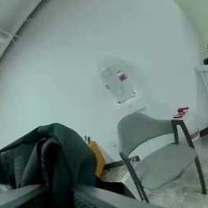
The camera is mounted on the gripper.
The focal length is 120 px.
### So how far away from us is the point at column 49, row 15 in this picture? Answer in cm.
The depth is 167.7 centimeters.

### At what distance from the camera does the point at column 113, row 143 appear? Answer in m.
It's about 1.818 meters away.

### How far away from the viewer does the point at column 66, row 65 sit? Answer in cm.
It's roughly 177.1 centimeters from the lens.

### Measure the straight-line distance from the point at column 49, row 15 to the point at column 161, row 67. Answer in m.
Looks like 1.776 meters.

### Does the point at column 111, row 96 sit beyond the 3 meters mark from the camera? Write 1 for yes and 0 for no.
0

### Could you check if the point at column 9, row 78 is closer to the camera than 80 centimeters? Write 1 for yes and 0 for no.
0

